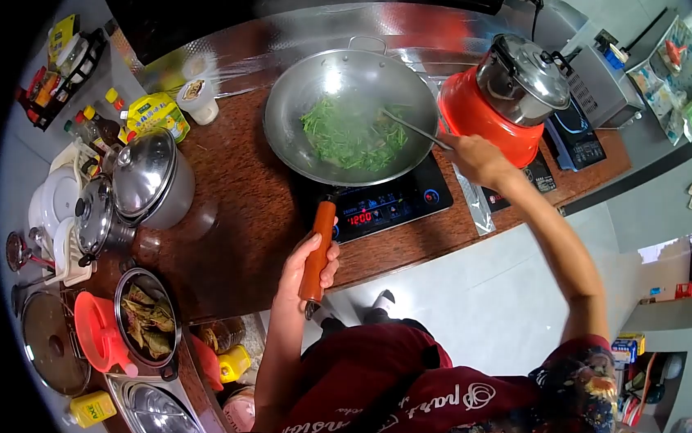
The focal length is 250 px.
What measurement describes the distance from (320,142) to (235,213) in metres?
0.25

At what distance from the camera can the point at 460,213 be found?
22.27 inches

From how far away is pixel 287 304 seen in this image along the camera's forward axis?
1.117ft

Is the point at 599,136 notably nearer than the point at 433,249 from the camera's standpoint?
No

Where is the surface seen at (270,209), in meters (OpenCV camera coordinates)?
(-0.170, -0.015, 0.546)

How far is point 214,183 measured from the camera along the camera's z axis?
0.56 m

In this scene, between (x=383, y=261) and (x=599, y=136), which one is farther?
(x=599, y=136)

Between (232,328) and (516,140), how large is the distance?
4.144 ft

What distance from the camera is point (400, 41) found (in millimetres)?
763

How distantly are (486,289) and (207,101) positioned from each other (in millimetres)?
1630

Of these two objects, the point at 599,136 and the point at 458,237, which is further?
the point at 599,136

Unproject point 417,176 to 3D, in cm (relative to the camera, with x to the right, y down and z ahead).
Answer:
(15.6, -8.8, 53.2)

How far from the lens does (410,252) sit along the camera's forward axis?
53.7 centimetres

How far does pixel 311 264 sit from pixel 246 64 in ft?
1.83

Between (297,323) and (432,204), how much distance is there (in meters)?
0.37

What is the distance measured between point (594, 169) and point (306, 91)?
44.89 inches

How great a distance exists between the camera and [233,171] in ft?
1.87

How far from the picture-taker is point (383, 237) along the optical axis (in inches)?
21.43

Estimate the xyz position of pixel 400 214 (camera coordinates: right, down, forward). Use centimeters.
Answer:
(11.3, -0.3, 51.2)

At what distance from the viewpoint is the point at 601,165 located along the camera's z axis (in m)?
0.65

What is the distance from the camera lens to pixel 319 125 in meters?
0.54
